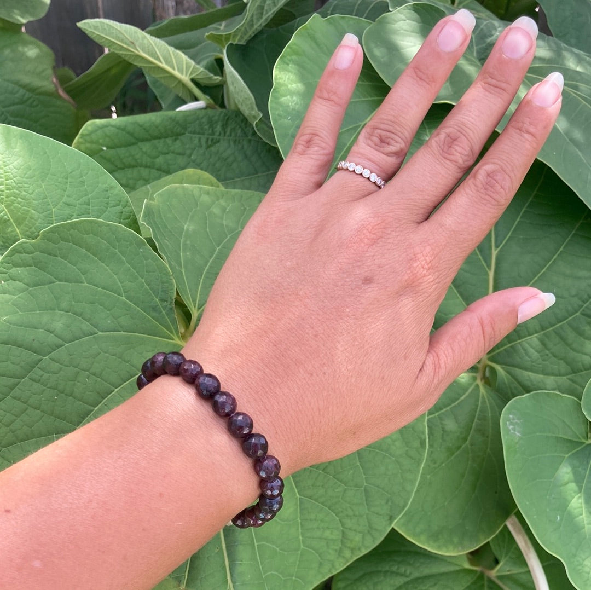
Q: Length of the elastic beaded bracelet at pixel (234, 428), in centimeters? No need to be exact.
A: 6 centimeters
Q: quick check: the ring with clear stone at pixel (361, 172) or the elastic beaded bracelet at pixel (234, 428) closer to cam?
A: The elastic beaded bracelet
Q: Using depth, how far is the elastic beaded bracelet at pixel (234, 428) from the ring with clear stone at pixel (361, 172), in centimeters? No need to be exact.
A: 11 centimeters
